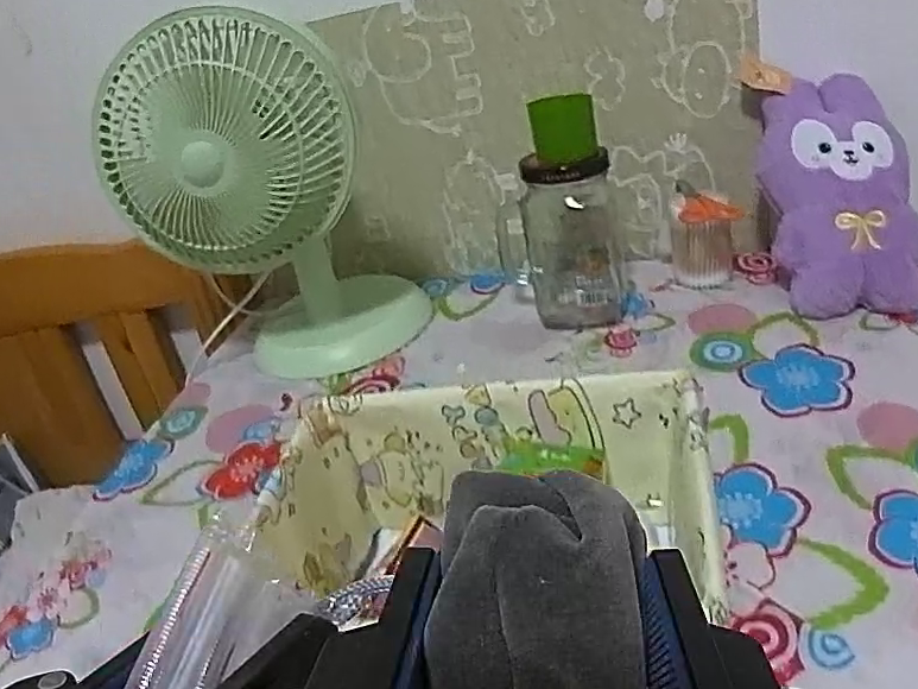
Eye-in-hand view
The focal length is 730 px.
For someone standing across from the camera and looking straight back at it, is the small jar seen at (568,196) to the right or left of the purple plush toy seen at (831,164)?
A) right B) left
A
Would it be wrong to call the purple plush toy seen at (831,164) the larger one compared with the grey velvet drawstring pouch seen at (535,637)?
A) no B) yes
A
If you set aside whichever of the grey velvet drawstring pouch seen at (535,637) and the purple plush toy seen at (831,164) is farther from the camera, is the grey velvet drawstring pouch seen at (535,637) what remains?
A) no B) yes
B
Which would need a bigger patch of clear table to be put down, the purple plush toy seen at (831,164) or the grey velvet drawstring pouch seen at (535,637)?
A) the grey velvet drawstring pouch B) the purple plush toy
B
